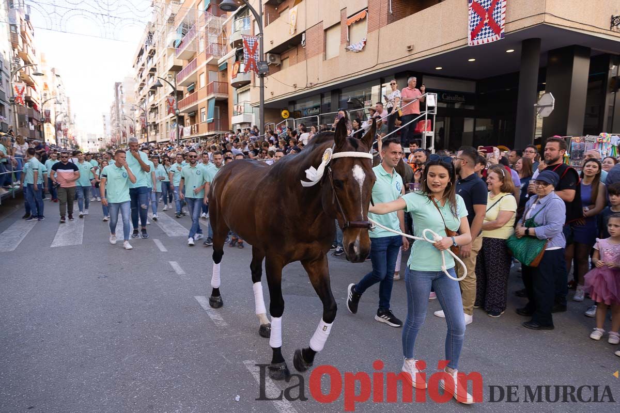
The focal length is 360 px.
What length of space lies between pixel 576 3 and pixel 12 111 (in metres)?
54.6

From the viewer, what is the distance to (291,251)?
3236 mm

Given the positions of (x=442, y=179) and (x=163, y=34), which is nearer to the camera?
(x=442, y=179)

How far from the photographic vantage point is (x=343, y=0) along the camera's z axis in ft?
56.5

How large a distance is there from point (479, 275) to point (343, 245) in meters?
3.25

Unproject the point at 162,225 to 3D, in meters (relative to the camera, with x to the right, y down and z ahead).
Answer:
(-4.40, 0.58, 10.75)

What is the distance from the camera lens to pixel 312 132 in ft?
46.3

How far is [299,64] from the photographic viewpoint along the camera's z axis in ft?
68.8

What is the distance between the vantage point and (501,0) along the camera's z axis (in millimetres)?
10078

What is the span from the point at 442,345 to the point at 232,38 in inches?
1242

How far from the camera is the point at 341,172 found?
2.59 m

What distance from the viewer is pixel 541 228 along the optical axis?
14.3 feet

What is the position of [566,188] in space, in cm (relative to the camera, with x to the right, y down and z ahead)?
(350, -25, 492)

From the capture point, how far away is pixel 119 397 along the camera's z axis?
2873 mm

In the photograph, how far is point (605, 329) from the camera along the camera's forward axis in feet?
14.5

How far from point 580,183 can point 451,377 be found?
409 centimetres

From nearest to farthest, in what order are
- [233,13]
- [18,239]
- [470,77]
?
[18,239] < [470,77] < [233,13]

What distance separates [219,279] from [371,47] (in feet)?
45.1

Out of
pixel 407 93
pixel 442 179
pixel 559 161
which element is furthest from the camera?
pixel 407 93

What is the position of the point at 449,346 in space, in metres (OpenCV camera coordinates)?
(1.18, 1.18, 3.03)

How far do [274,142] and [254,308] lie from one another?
40.8 feet

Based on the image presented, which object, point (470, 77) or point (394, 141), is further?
point (470, 77)

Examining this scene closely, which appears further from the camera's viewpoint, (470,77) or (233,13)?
(233,13)
